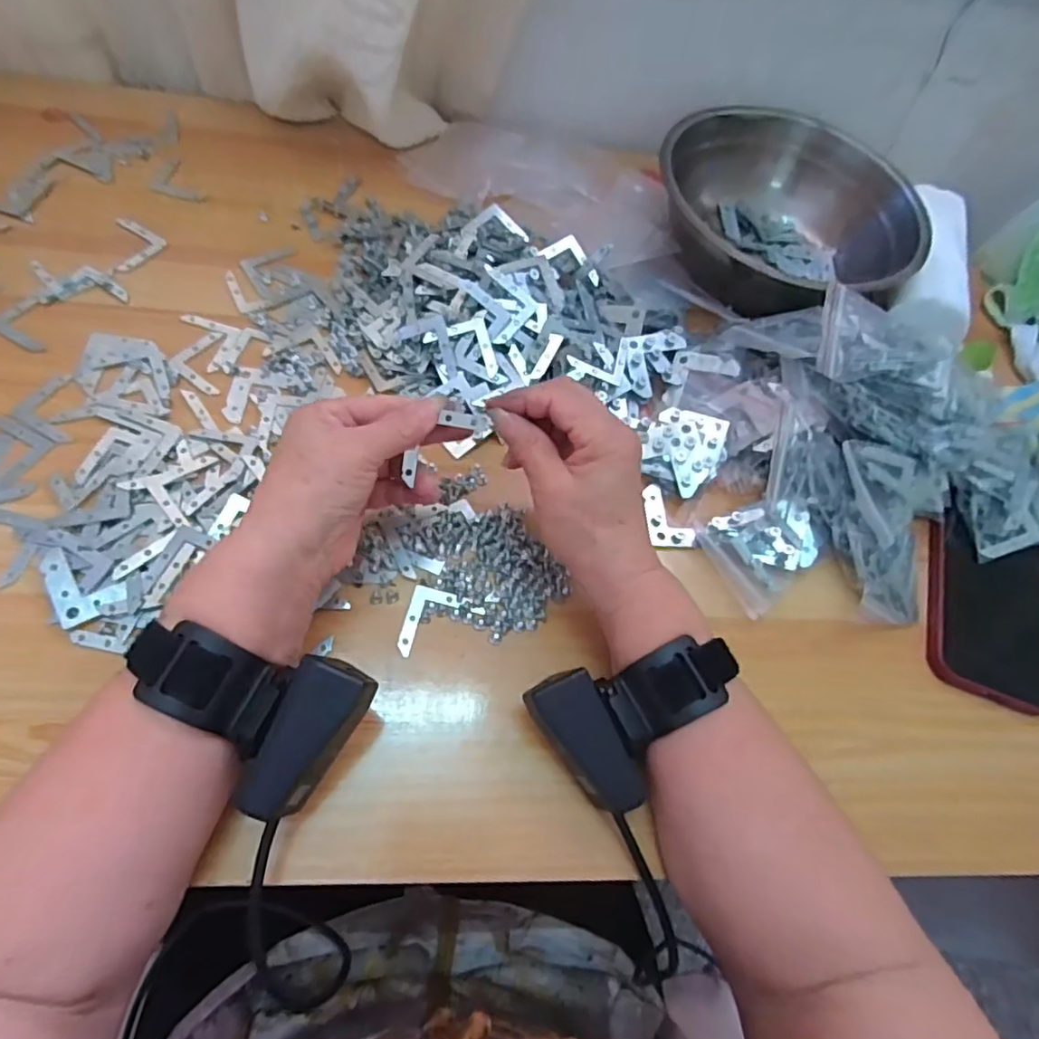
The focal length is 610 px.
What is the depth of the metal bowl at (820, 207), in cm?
50.0
